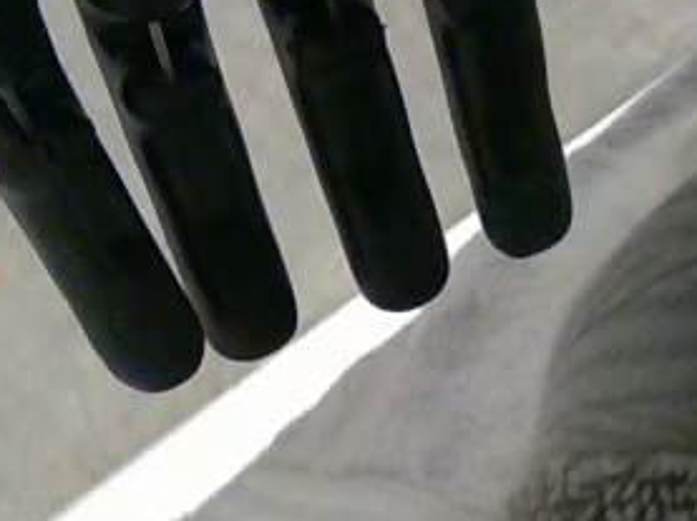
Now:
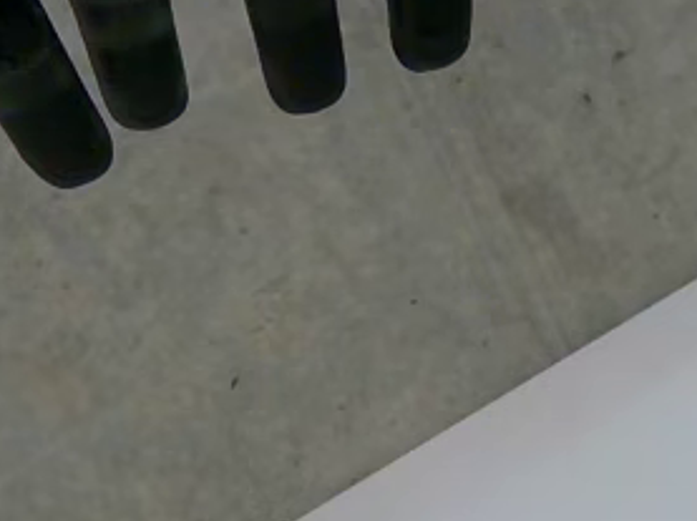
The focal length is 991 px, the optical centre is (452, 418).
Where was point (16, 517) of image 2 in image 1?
out of view
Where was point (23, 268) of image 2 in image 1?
out of view
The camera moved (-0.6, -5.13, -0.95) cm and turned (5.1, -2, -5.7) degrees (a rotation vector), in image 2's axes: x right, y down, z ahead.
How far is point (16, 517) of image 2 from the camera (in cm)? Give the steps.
In image 1: out of view, so can't triangulate
Depth by eye ~ 60.8 cm
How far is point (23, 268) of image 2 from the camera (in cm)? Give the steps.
In image 1: out of view, so can't triangulate
Depth by eye ~ 59.4 cm
